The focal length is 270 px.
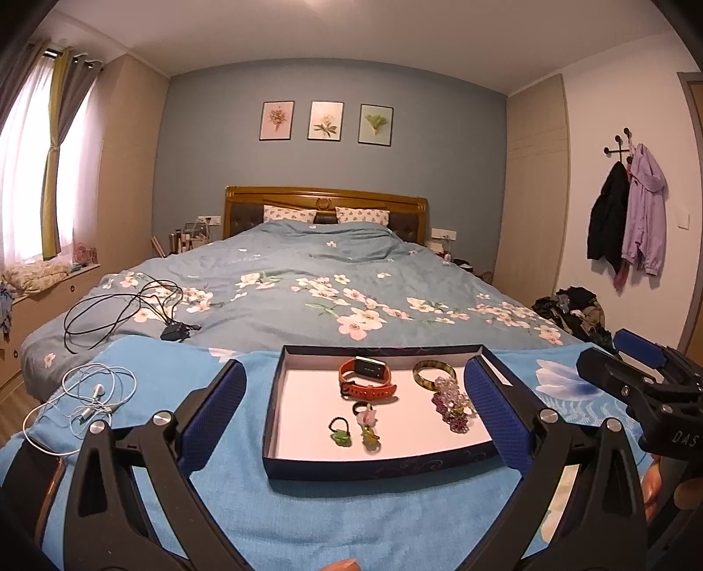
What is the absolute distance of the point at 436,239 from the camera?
244.0 cm

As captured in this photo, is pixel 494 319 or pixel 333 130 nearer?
pixel 494 319

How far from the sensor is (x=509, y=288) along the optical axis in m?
2.27

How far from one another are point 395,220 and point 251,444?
85.79 inches

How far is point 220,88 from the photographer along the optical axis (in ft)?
6.20

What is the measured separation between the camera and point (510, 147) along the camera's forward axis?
2.14m

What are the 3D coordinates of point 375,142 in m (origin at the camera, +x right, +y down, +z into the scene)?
(0.182, -1.245, 2.167)

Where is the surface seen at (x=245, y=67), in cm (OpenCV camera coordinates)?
(-106.3, -211.7, 185.1)

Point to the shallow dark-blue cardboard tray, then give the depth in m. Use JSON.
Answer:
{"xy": [378, 470], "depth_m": 0.181}

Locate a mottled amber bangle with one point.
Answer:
[433, 374]

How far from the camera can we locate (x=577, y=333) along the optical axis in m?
1.15

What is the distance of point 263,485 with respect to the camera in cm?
16.4

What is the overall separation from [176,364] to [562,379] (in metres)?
0.58

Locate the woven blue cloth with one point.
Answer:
(343, 518)

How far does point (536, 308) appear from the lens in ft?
5.10

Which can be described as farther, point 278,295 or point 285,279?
point 285,279

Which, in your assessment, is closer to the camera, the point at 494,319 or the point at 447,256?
the point at 494,319

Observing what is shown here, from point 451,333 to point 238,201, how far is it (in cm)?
213.3

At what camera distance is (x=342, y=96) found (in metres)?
2.03

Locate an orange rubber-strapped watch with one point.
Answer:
(367, 382)

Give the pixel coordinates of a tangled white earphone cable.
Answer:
[88,395]

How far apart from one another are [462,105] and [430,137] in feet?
1.82
